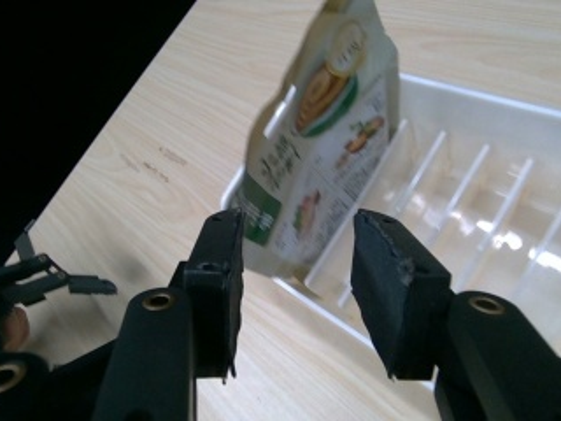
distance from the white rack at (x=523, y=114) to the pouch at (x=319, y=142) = 4.0in
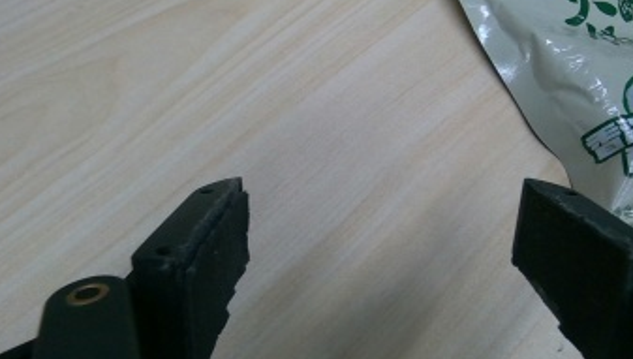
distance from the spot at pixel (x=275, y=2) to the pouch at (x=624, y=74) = 5.5in
